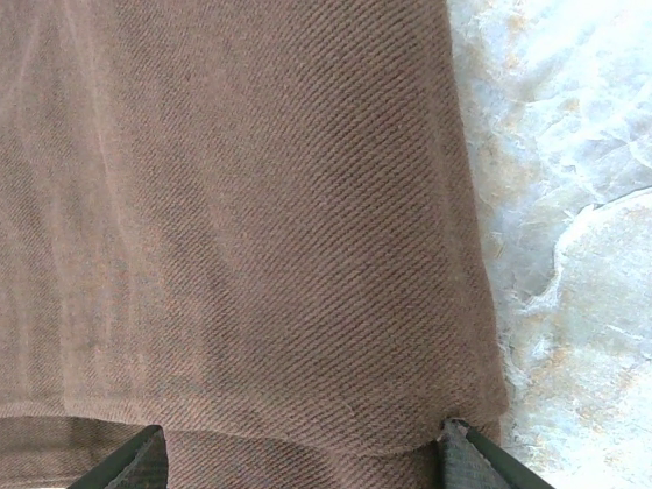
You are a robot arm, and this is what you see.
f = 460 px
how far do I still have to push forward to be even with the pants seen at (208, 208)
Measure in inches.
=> around 1.8 in
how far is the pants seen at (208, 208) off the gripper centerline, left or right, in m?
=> left by 0.025 m
